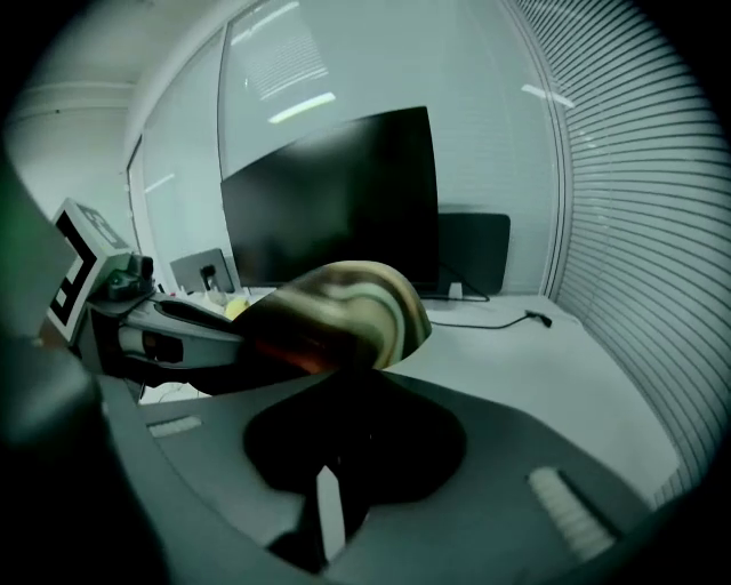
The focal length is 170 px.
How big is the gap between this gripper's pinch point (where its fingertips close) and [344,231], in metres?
0.305

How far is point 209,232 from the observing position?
66.0 centimetres

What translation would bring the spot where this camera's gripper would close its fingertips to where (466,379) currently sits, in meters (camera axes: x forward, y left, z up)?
(0.140, -0.179, -0.100)

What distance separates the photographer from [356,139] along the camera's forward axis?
0.274m

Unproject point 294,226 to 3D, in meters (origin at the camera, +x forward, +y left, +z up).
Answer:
(0.383, 0.168, 0.149)

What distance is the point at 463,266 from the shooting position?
1.444ft

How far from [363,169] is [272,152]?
246 mm

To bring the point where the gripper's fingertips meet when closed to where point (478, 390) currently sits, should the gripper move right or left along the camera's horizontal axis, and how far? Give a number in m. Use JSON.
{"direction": "right", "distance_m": 0.188}

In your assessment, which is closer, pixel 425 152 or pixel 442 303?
pixel 425 152

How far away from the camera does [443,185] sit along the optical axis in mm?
402

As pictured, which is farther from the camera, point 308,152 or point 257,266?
point 257,266

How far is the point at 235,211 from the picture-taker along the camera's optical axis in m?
0.418

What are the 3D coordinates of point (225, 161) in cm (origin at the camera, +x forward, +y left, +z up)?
(50.2, 57.5, 52.9)

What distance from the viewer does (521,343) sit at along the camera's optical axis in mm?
283

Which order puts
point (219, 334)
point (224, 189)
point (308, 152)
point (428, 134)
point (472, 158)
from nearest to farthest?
1. point (219, 334)
2. point (428, 134)
3. point (308, 152)
4. point (472, 158)
5. point (224, 189)

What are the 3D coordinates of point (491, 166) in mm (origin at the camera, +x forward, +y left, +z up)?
(343, -341, 330)

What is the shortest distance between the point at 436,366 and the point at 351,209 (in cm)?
34.4

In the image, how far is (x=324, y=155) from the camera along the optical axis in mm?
302

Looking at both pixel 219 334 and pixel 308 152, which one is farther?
pixel 308 152

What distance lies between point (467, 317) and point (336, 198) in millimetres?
422

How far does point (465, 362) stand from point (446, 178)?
44.8 centimetres

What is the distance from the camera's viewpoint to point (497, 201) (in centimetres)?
37.7

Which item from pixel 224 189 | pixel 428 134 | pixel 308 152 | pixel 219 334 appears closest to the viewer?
pixel 219 334

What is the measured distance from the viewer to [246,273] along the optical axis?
1.613 ft

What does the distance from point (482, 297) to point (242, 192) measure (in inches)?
30.04

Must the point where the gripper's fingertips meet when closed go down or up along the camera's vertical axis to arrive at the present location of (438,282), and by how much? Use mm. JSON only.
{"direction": "up", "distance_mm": 66}

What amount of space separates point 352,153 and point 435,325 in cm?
41.8
